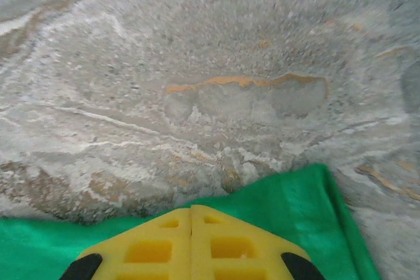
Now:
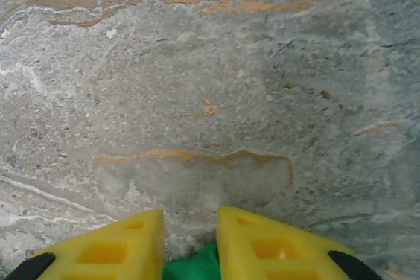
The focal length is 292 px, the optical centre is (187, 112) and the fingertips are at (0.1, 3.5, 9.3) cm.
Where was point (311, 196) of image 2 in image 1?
[341, 107]
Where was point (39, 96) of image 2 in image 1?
[119, 38]
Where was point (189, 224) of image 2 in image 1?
[241, 137]
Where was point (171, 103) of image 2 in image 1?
[233, 39]
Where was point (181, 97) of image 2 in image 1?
[242, 34]
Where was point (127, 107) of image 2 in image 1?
[196, 44]
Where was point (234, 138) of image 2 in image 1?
[282, 65]
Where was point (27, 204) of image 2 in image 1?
[98, 132]
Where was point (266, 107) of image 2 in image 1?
[309, 39]
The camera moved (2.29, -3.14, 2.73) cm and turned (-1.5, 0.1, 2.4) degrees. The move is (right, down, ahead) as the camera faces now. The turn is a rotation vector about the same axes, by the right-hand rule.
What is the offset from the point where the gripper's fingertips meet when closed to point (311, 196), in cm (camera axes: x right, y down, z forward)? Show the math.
In image 1: (341, 107)
Lens distortion: small
Corrected for the turn = (341, 107) rotated by (1.5, -0.1, -2.4) degrees = (340, 93)
Disparity in y = 93 - 196 = -103 px
Pixels from centre = 93 - 112 = -19 px
Depth = (focal length * move down - pixels from centre * move ahead) / disparity = (292 * (-3.14) - (-19) * 2.73) / (-103) = (-916.88 - (-51.87)) / (-103) = -865.01 / (-103) = 8.4 cm
Right of the camera = (x - centre x) * depth / focal length = (311 - 187) * 8.4 / 292 = 3.6 cm
Down from the camera = (y - centre y) * depth / focal length = (196 - 112) * 8.4 / 292 = 2.4 cm
Offset = (right, down, depth) - fingertips = (3.6, 2.4, 8.4) - (0.1, 3.5, 9.3) = (3.5, -1.1, -0.9) cm
Would the fingertips close on that exact spot? maybe
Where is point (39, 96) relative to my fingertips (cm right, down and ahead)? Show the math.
In image 1: (119, 38)
Lens distortion: small
Corrected for the turn = (119, 38) rotated by (1.5, -0.1, -2.4) degrees = (115, 33)
Disparity in x = 115 - 39 = 76 px
Pixels from centre = 115 - 187 = -72 px
Depth = (focal length * move right - pixels from centre * move ahead) / disparity = (292 * 2.29 - (-72) * 2.73) / 76 = (668.68 - (-196.56)) / 76 = 865.24 / 76 = 11.4 cm
Right of the camera = (x - centre x) * depth / focal length = (39 - 187) * 11.4 / 292 = -5.8 cm
Down from the camera = (y - centre y) * depth / focal length = (96 - 112) * 11.4 / 292 = -0.6 cm
Offset = (right, down, depth) - fingertips = (-5.8, -0.6, 11.4) - (0.1, 3.5, 9.3) = (-5.9, -4.1, 2.1) cm
Would the fingertips close on that exact spot? no
